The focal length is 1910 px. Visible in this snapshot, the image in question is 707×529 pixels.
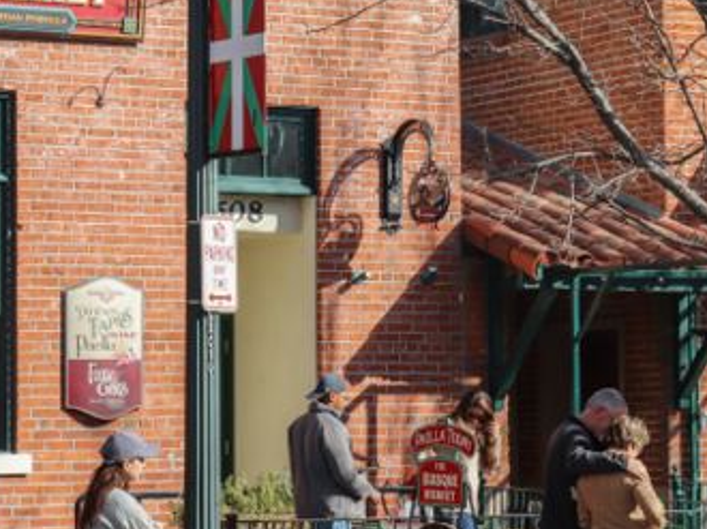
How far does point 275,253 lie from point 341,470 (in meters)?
4.07

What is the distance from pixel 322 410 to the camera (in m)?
12.8

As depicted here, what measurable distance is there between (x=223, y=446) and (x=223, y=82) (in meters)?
7.03

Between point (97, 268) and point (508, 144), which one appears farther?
point (508, 144)

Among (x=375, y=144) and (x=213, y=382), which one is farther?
(x=375, y=144)

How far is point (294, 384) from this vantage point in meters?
16.1

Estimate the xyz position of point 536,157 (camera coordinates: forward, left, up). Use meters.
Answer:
(17.74, -1.70, 1.00)

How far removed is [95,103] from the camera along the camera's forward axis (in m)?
15.1

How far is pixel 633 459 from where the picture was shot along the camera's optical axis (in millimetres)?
10724

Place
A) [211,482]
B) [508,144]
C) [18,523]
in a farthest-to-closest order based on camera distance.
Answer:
[508,144]
[18,523]
[211,482]

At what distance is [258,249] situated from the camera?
55.0 ft

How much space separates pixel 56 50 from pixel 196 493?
6373 millimetres

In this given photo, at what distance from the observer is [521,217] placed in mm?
16046

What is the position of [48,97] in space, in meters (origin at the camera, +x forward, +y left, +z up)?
(14.94, 2.36, 1.29)

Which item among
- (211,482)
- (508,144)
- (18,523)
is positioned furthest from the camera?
(508,144)

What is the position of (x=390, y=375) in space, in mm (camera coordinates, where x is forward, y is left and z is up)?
(15952, -313, -930)

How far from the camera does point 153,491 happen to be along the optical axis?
590 inches

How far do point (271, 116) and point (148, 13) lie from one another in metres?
1.32

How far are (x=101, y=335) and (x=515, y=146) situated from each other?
5012mm

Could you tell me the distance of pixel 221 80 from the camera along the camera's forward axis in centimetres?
977

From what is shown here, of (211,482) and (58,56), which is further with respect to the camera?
(58,56)

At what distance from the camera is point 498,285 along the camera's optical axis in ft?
53.4

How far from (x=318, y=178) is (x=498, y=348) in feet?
7.07
